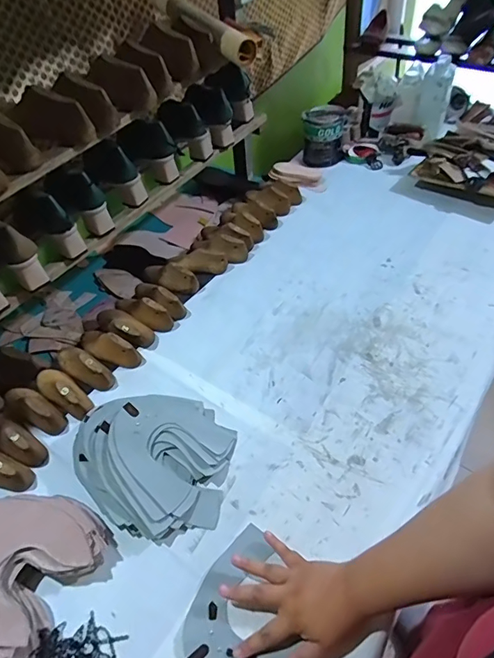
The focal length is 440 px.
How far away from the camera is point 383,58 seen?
1648 mm

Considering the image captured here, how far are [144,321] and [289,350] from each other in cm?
29.6

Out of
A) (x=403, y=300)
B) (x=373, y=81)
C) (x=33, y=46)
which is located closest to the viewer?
(x=403, y=300)

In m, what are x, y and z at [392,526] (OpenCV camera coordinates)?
(0.199, 0.271, 0.599)

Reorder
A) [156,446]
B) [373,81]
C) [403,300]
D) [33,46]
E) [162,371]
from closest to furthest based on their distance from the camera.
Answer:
[156,446] < [162,371] < [403,300] < [33,46] < [373,81]

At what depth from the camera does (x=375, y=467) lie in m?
0.67

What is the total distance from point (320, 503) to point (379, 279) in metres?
0.49

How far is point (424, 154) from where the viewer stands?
3.749ft

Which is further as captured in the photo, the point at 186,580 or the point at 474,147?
the point at 474,147

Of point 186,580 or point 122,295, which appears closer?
point 186,580

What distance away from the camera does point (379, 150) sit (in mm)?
1261

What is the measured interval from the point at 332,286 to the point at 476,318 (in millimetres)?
282

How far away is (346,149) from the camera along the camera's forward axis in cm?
127.1

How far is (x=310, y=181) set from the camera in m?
1.19

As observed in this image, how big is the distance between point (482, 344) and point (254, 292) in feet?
1.48

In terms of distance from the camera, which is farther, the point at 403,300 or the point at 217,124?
the point at 217,124

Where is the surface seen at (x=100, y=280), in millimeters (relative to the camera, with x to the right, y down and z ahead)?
(-405, -134, 1211)

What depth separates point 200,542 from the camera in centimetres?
61.8

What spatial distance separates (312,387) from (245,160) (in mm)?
970

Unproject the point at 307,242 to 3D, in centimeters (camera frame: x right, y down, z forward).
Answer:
(14.3, -20.6, 104.2)

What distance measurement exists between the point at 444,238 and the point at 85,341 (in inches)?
32.42

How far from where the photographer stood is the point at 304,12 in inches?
73.38

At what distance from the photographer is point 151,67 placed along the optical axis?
86.8 cm
